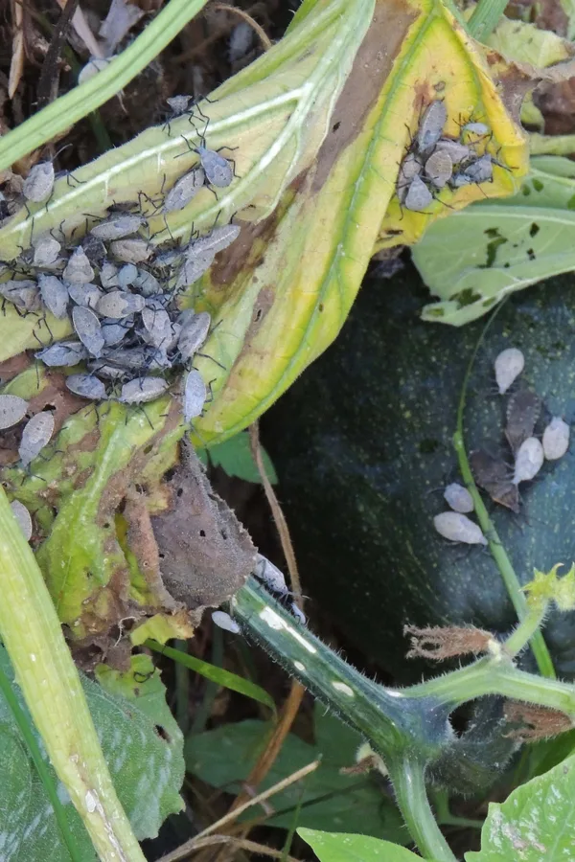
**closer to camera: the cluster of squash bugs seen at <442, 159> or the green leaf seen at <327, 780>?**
cluster of squash bugs

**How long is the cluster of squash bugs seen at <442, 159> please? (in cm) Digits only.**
2.1

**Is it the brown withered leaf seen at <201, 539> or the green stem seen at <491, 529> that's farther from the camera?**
green stem

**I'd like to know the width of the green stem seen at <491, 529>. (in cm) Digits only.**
0.2

